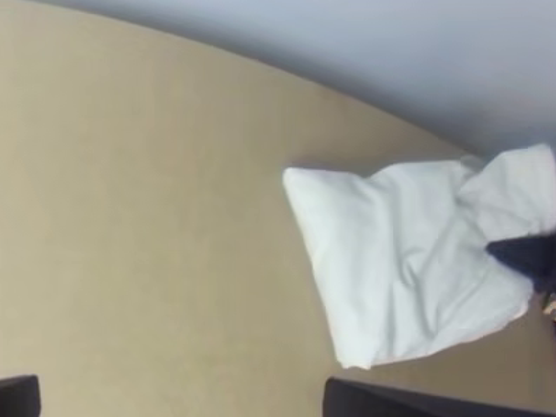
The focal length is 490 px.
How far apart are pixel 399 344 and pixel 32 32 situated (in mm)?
424

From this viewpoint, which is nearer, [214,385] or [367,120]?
[214,385]

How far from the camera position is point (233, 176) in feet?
1.40

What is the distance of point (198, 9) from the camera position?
558mm

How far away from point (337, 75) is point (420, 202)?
0.31m

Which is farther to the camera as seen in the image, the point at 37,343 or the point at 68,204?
the point at 68,204

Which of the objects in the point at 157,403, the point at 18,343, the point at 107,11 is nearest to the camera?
the point at 18,343

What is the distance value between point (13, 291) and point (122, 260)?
84 mm

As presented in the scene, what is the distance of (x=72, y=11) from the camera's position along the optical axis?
1.335 ft

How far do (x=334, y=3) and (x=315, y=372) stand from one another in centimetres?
43.6

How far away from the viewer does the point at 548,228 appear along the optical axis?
0.42 m

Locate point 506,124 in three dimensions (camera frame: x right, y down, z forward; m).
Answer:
(0.428, -0.163, 0.824)

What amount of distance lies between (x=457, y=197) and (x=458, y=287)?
88mm

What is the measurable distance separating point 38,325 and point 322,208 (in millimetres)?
251

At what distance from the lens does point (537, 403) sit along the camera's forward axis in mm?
588

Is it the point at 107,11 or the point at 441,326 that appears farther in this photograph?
the point at 107,11

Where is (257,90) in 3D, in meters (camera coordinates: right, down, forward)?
(-0.018, -0.122, 0.491)

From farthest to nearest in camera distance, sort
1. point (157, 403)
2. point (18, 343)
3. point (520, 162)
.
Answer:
point (520, 162) → point (157, 403) → point (18, 343)

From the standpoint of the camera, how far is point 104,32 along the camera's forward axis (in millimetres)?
416

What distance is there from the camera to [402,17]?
1.963 feet

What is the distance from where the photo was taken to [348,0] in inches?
22.46

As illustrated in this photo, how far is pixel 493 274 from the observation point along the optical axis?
1.415ft

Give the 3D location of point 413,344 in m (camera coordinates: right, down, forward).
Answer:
(0.123, 0.116, 0.407)
